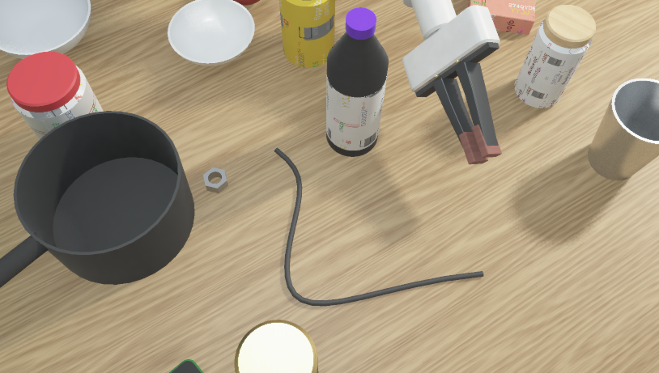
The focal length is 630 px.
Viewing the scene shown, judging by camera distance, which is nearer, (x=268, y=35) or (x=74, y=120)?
(x=74, y=120)

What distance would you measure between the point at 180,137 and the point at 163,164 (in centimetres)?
4.4

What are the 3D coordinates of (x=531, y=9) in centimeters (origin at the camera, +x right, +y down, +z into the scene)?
(27.8, -24.4, 85.7)

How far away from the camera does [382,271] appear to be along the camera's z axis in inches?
27.80

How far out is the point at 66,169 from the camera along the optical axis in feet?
2.391

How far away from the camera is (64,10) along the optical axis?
2.859ft

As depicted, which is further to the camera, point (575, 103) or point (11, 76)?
point (575, 103)

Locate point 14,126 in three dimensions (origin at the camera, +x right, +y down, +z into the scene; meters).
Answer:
(-0.398, -0.076, 0.791)

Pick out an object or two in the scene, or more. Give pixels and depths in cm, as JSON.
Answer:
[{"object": "cup", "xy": [641, 116], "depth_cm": 74.5}, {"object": "bowl", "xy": [38, 21], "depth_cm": 86.8}]

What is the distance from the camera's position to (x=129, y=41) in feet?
2.815

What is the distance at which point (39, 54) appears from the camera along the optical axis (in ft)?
2.244

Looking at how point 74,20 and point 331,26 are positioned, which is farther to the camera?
point 74,20

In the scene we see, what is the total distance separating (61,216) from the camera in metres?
0.729

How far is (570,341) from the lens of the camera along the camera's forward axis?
671 millimetres

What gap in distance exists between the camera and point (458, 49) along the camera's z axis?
0.680 meters

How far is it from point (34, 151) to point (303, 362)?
0.369 metres

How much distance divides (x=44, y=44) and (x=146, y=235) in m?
0.388

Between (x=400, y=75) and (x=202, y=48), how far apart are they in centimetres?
27.0
